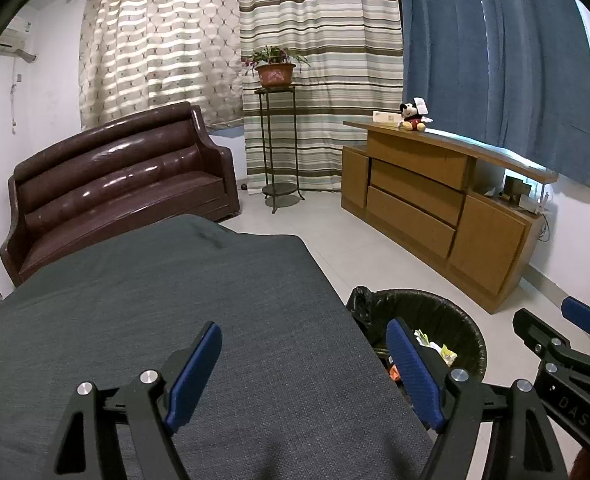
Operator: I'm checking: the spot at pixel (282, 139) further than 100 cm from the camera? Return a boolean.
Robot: true
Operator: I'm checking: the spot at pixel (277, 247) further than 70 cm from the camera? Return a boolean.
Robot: false
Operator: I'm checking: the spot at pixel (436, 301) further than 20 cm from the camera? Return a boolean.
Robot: true
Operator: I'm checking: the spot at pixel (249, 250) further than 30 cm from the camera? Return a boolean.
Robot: true
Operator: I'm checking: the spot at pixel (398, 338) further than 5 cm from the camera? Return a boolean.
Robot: true
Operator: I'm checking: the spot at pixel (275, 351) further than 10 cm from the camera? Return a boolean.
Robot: true
